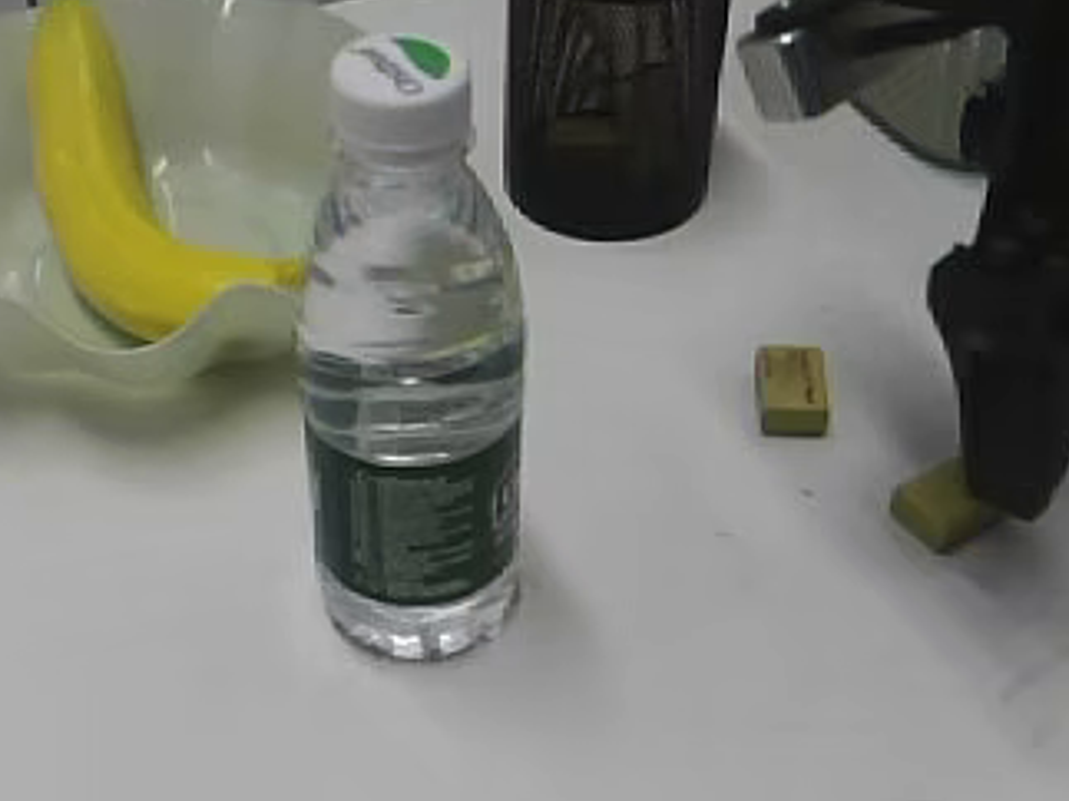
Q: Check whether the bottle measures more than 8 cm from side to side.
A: no
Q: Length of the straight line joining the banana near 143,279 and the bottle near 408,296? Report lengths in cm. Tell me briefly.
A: approx 19.0 cm
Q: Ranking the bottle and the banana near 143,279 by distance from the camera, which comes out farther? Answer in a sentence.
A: The banana is the more distant one.
